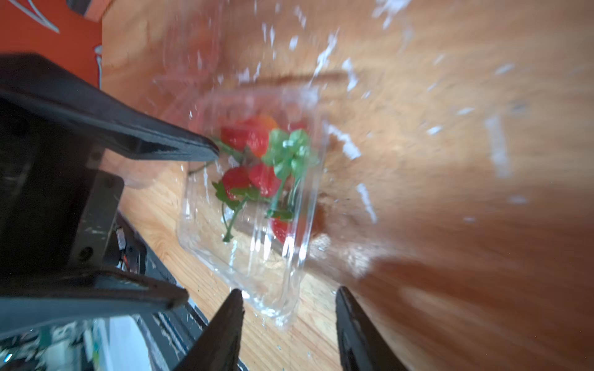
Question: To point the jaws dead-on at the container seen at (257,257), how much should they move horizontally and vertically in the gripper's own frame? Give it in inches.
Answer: left: 1.0, down: 1.0

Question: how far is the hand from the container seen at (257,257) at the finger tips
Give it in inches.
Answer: 2.5

